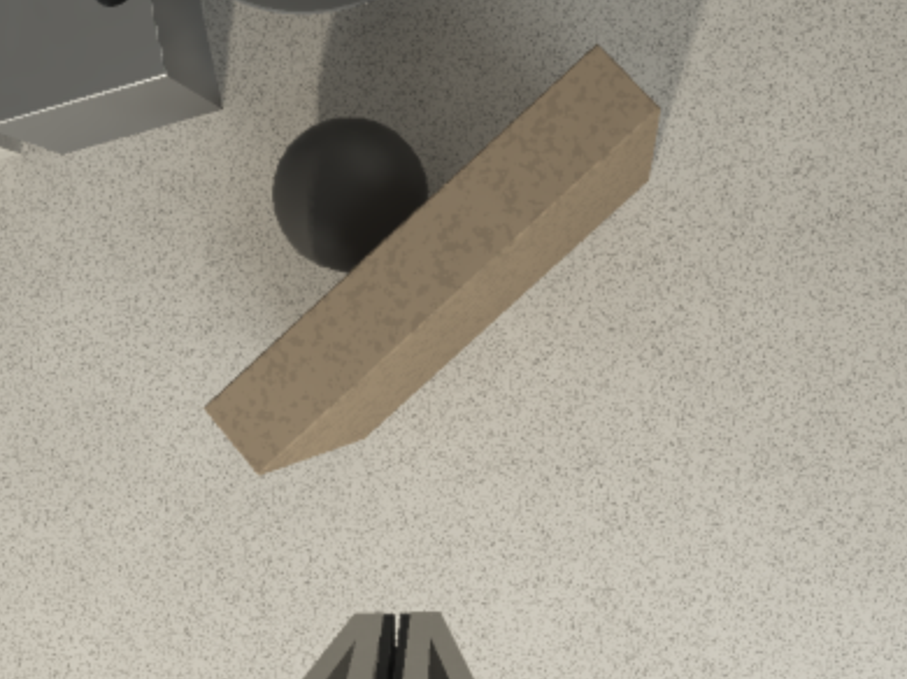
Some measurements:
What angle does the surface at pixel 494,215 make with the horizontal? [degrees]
0 degrees
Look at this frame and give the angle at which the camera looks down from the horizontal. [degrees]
81 degrees
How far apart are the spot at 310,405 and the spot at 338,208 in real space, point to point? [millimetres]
104 mm
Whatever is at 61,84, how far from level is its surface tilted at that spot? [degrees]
0 degrees
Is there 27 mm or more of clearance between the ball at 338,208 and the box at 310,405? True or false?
false
